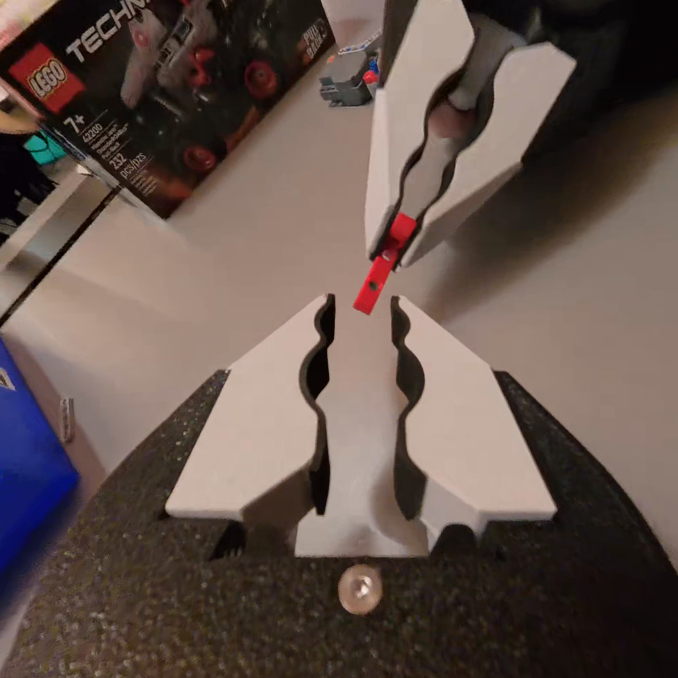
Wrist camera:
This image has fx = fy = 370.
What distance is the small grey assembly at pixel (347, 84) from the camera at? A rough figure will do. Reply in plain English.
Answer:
The camera is 294 millimeters from the small grey assembly at pixel (347, 84).
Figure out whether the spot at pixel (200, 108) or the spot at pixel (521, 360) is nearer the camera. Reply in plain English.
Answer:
The spot at pixel (521, 360) is nearer the lens.
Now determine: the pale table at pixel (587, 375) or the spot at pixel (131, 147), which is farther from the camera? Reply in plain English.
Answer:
The spot at pixel (131, 147) sits farther back.
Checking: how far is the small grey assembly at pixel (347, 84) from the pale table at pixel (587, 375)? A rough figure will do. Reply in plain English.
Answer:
I get 283 millimeters.
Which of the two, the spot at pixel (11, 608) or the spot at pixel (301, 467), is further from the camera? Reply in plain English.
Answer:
The spot at pixel (11, 608), by depth.
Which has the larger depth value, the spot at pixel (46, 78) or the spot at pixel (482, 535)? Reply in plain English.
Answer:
Probably the spot at pixel (46, 78).
